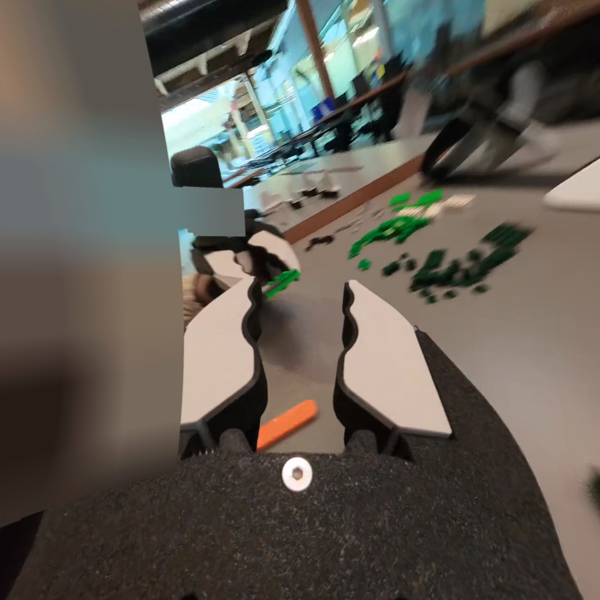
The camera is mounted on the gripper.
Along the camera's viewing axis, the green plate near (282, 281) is 8 in out.
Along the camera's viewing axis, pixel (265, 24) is 183 in out.
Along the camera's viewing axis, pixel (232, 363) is 3 in out.
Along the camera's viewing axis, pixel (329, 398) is 8 in out.
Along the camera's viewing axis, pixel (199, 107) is 196 in out.
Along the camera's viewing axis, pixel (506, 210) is 12 in out.
